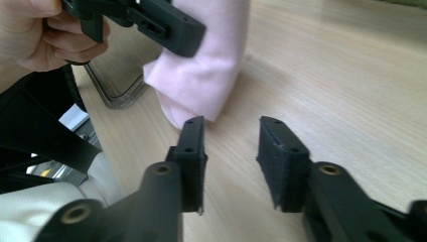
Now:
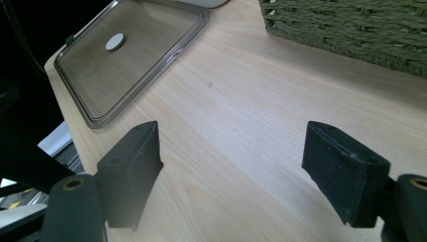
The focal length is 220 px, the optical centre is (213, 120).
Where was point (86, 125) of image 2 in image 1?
[104, 105]
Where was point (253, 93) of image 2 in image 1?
[307, 68]
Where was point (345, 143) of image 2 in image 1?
on the gripper
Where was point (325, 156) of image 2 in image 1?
on the gripper
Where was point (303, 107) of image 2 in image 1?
[383, 88]
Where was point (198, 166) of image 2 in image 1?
[237, 160]
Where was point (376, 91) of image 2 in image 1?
out of view
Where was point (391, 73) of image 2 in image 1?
out of view
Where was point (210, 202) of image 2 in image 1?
[255, 206]
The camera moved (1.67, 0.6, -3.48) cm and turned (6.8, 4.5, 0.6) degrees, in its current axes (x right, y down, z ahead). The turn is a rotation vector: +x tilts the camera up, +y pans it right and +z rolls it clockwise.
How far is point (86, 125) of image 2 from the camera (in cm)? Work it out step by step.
Match in image 1: (104, 105)
Lens distortion: small
Without the rotation = (104, 105) rotated by (-6.8, -4.5, -0.6) degrees = (82, 132)
Disparity in y = 132 − 125 = 7 px, too small to triangulate
Depth by eye ≈ 26.5 cm
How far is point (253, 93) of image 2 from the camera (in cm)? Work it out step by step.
Match in image 1: (307, 68)
Lens distortion: small
Without the rotation = (307, 68) rotated by (-6.8, -4.5, -0.6) degrees = (285, 95)
Disparity in x = 285 − 253 = 32 px
Pixels from centre = 285 − 213 = 72 px
Depth = (focal length × move right − pixels from centre × move ahead) ÷ disparity = (220 × 1.67 − 72 × (-3.48)) ÷ 32 = (367.4 − (-250.56)) ÷ 32 = 617.96 ÷ 32 = 19.3 cm
